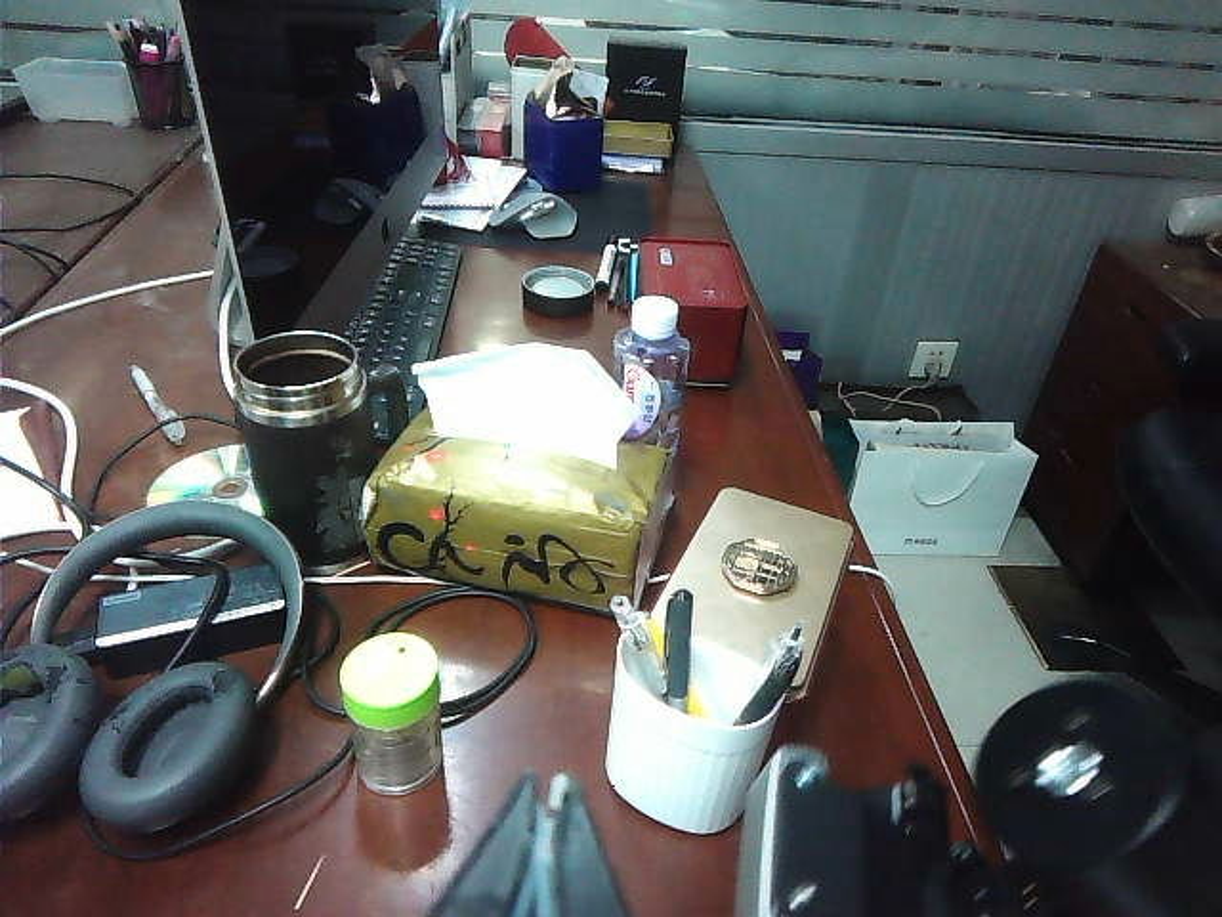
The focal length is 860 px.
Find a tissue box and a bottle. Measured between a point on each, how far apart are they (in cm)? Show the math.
Tissue box: pixel (516, 524), depth ≈ 57.3 cm
Bottle: pixel (396, 711), depth ≈ 45.1 cm
Offset across the image ≈ 9.9 cm
Depth offset = 57.3 - 45.1 = 12.2 cm
Straight-line distance = sqrt(offset across the image^2 + depth offset^2) = sqrt(9.9^2 + 12.2^2) = 15.7 cm
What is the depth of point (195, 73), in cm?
49.1
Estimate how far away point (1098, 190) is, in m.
1.632
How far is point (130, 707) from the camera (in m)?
0.472
